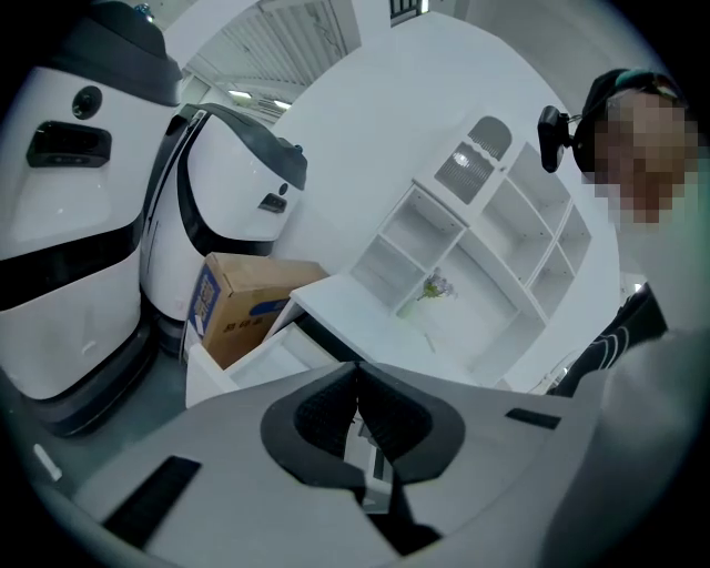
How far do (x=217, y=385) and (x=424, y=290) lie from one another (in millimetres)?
811

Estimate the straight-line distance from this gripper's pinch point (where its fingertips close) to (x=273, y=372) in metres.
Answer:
0.386

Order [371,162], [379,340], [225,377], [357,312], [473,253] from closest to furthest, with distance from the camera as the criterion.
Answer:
[225,377] < [379,340] < [357,312] < [473,253] < [371,162]

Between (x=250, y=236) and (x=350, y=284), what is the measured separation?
18.79 inches

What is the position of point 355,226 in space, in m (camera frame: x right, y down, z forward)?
(-0.001, -0.333, 0.937)

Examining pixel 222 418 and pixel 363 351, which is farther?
pixel 363 351

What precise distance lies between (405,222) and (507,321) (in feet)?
2.984

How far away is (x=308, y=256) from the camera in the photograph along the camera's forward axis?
1011 mm

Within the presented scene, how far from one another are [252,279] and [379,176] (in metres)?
0.865

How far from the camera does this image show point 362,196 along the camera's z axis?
905 mm

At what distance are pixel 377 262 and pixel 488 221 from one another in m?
0.703

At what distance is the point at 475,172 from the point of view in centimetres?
54.9

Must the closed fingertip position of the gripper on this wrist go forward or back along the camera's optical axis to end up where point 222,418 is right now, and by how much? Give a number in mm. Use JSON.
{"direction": "back", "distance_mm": 66}

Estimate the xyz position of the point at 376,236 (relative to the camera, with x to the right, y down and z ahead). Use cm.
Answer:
(8.8, -20.2, 69.0)

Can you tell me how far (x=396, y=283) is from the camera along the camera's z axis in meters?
0.927

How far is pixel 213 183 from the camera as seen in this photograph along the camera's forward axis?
1.273 feet

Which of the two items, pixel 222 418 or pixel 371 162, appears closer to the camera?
pixel 222 418

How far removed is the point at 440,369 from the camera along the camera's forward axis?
23.61 inches

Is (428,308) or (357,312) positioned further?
(428,308)

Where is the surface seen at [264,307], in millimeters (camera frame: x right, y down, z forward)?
(-297, 77, 506)

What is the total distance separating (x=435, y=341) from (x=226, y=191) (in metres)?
1.208

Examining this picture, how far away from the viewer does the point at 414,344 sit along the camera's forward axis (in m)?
0.649

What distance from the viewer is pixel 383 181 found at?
2.853ft

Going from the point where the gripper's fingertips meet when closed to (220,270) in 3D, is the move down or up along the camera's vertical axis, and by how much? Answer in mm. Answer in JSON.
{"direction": "up", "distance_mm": 89}

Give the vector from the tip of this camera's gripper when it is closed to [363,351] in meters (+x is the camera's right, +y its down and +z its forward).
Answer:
(0.009, 0.098, 0.255)

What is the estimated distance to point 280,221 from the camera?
0.754 meters

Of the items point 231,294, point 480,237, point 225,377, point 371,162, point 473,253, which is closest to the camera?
point 225,377
